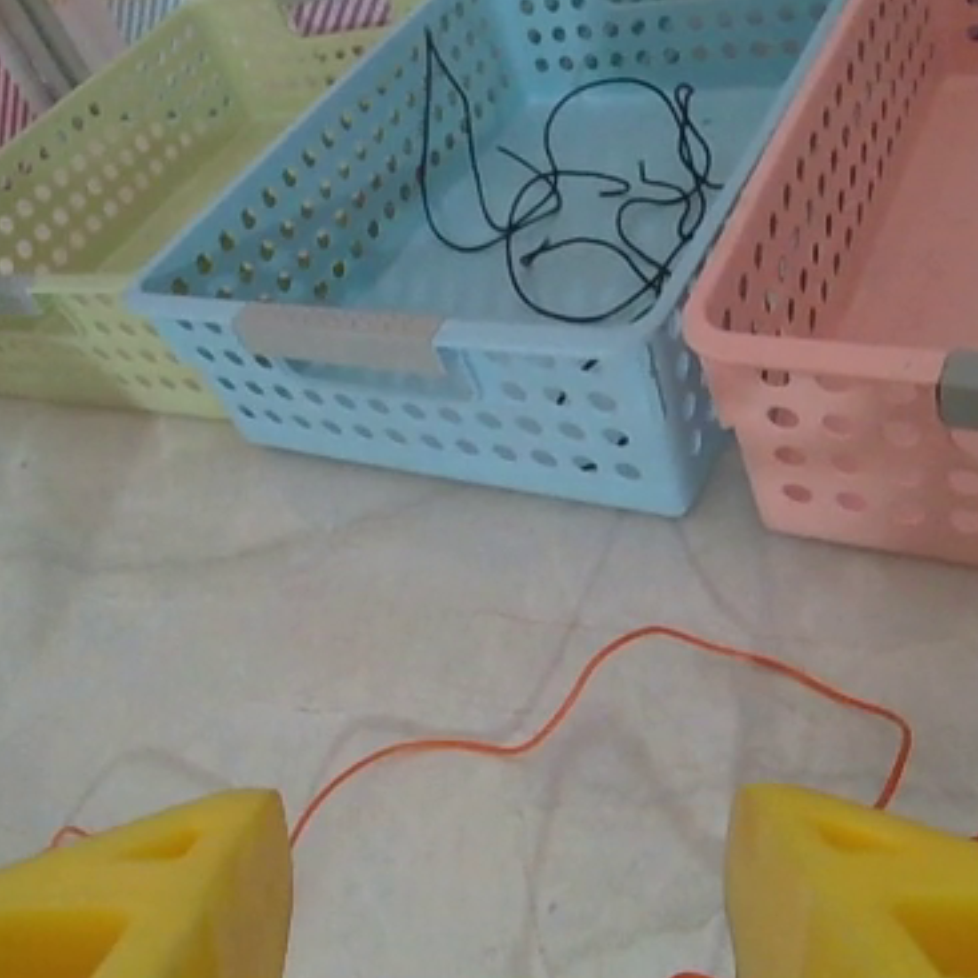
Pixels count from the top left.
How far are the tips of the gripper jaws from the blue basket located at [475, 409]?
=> 9 inches
